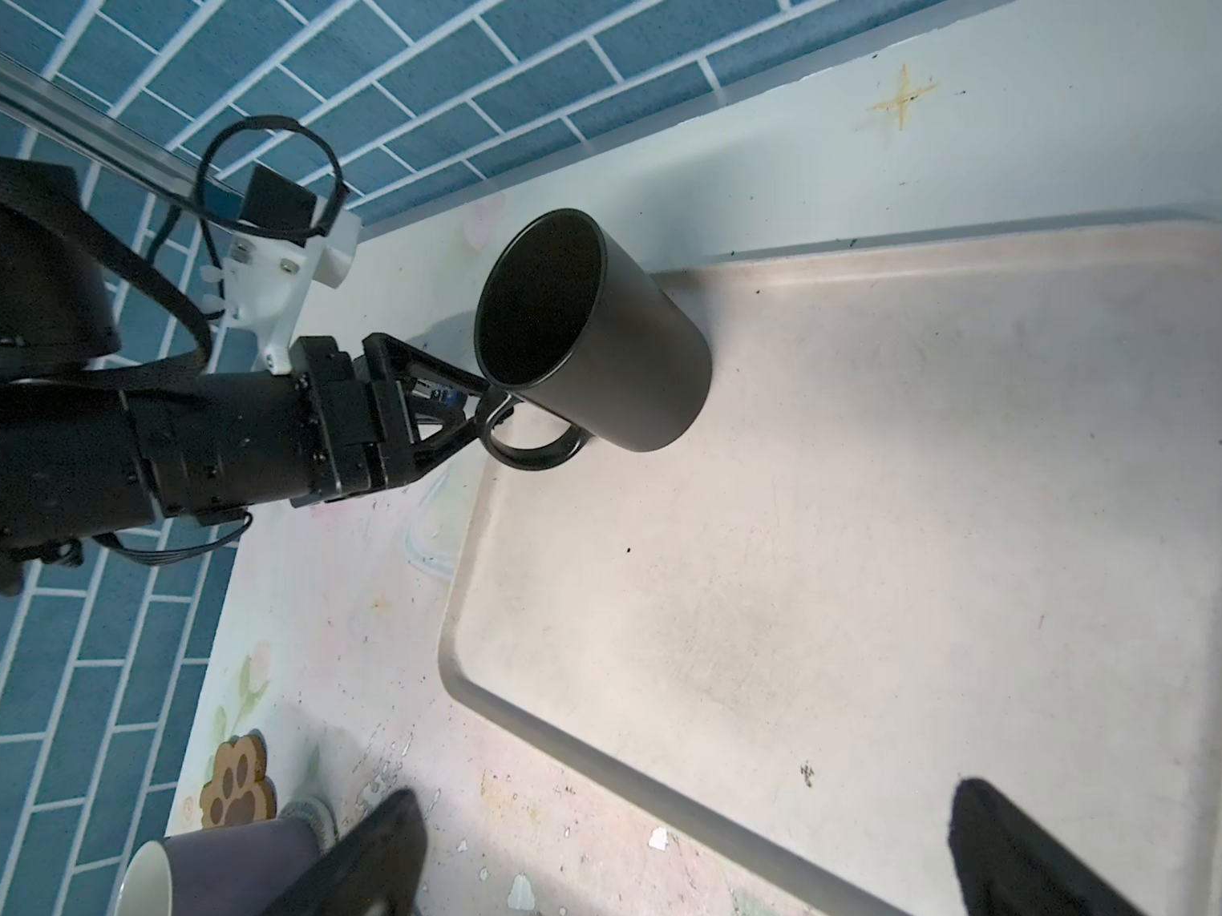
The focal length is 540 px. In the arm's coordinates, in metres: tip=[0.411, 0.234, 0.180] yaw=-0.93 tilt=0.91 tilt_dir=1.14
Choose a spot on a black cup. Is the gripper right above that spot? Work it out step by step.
Black cup: at (606, 349)
Spot straight below the gripper: (878, 734)
Offset right in the picture ~ -0.080 m
Offset up in the picture ~ 0.151 m
Picture right, in the arm's axes = (cos(yaw), sin(yaw)) = (cos(-0.93), sin(-0.93)) = (0.598, -0.802)
Picture up, in the arm's axes = (-sin(yaw), cos(yaw)) = (0.802, 0.598)
Move = offset right * picture right + offset up * picture up = -0.080 * (0.598, -0.802) + 0.151 * (0.802, 0.598) = (0.073, 0.154) m
Goal = tip + move = (0.411, 0.234) + (0.073, 0.154) = (0.484, 0.388) m
Distance to move = sqrt(0.073**2 + 0.154**2) = 0.170 m
Lined up (within 0.02 m)? 0.170 >= 0.02, so no
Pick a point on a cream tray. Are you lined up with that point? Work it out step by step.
Cream tray: at (896, 540)
Spot straight below the gripper: (878, 734)
Offset right in the picture ~ 0.017 m
Offset up in the picture ~ 0.075 m
Picture right, in the arm's axes = (cos(yaw), sin(yaw)) = (cos(-0.93), sin(-0.93)) = (0.598, -0.802)
Picture up, in the arm's axes = (-sin(yaw), cos(yaw)) = (0.802, 0.598)
Move = offset right * picture right + offset up * picture up = 0.017 * (0.598, -0.802) + 0.075 * (0.802, 0.598) = (0.070, 0.031) m
Goal = tip + move = (0.411, 0.234) + (0.070, 0.031) = (0.481, 0.265) m
Distance to move = sqrt(0.070**2 + 0.031**2) = 0.077 m
Lined up (within 0.02 m)? 0.077 >= 0.02, so no
